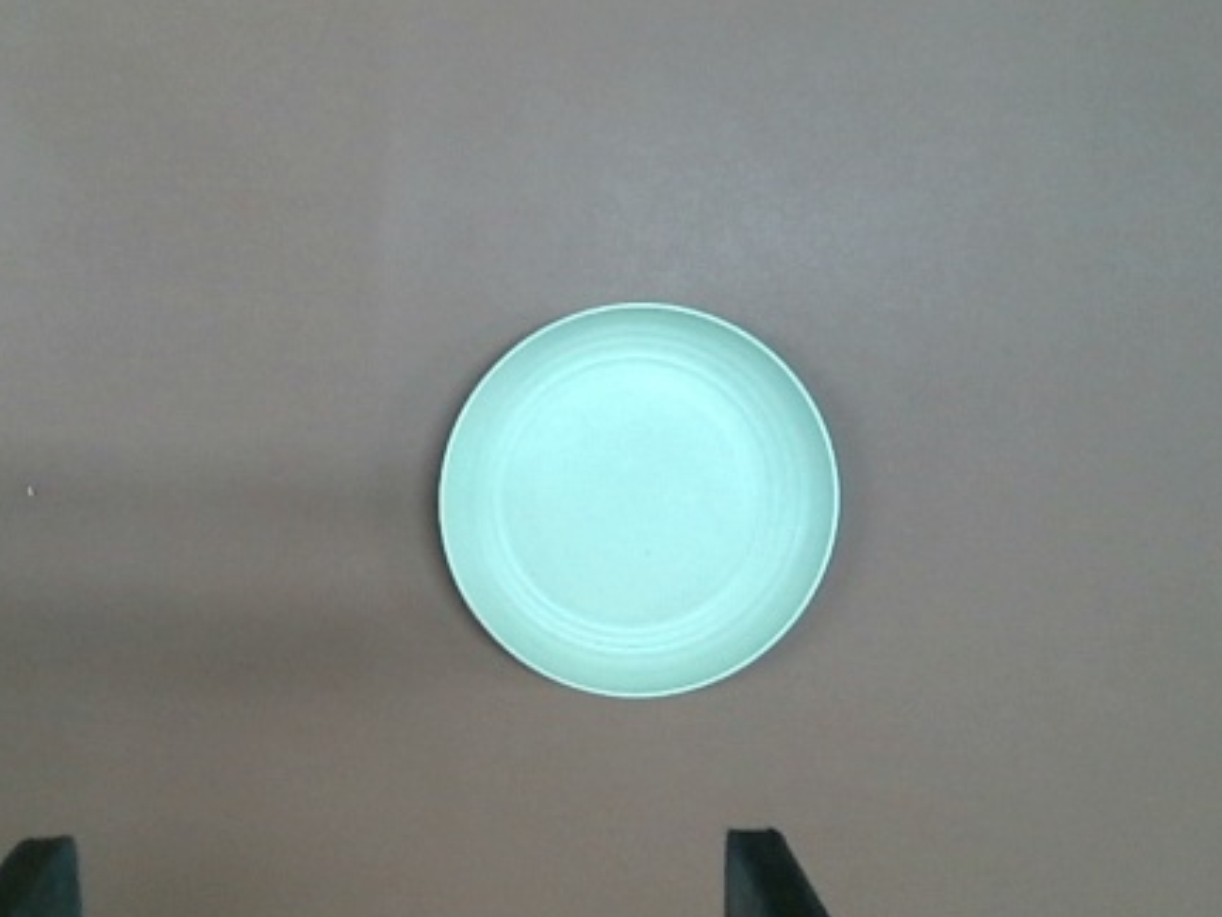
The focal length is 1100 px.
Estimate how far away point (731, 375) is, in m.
0.622
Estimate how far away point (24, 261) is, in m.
0.638
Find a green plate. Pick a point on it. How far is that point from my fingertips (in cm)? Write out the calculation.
Where the fingertips would meet: pixel (403, 853), depth ≈ 16.4 cm
Green plate: pixel (643, 479), depth ≈ 63.5 cm
Forward = object depth - fingertip depth = 63.5 - 16.4 = 47.1 cm
Right of the fingertips ≈ 10.8 cm
Down from the fingertips ≈ -4.5 cm
Straight-line distance = √(forward² + right² + down²) = √(47.1² + 10.8² + (-4.5)²) = 48.5 cm
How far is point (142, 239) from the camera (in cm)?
63.4
